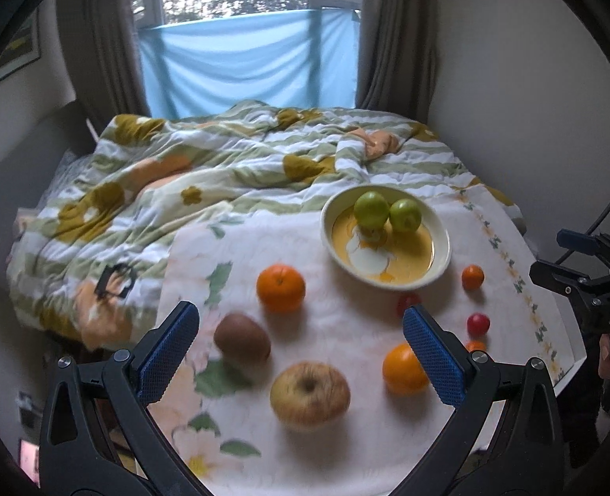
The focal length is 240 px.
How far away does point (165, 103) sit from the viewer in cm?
112.6

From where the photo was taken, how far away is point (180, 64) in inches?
38.11

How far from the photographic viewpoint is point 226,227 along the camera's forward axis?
0.374 meters

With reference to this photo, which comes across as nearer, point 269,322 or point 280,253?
point 269,322

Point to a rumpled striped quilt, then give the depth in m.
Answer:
(225, 171), 0.696 m

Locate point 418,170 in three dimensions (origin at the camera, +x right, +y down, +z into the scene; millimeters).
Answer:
(427, -284, 806)

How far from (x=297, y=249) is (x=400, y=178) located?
0.616 metres

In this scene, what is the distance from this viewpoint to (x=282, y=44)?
1.016m

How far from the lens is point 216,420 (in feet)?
0.657

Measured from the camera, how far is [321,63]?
1.142 meters

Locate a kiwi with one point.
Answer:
[242, 342]

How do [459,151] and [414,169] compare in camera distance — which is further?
[459,151]

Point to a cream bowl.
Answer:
(440, 230)

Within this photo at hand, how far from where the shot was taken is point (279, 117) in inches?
39.49

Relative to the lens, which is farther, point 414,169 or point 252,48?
point 252,48

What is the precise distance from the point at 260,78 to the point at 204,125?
62.7 cm

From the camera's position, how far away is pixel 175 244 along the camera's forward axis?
34.8 centimetres

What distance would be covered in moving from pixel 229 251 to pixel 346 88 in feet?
4.736

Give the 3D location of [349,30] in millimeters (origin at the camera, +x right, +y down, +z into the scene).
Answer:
(269, -1261, 974)

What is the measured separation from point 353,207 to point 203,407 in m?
0.360

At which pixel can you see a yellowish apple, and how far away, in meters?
(309, 394), 0.180 meters
